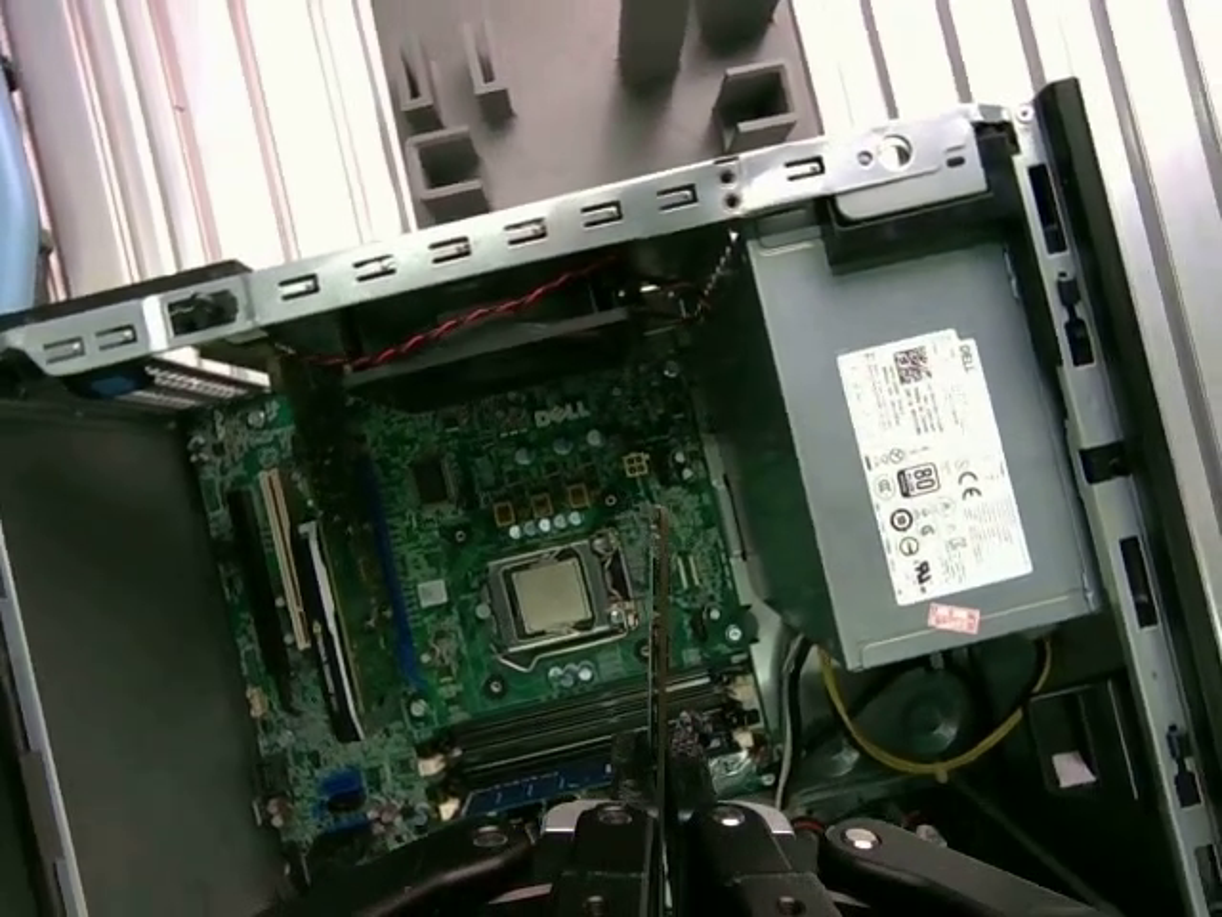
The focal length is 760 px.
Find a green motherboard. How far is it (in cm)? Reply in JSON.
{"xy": [472, 597], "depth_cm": 36.7}
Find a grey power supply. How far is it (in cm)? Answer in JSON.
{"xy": [898, 457], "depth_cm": 22.7}
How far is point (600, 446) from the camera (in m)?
0.37
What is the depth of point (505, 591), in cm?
36.3
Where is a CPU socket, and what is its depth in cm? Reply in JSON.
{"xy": [562, 600], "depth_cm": 36.2}
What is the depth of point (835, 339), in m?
0.23
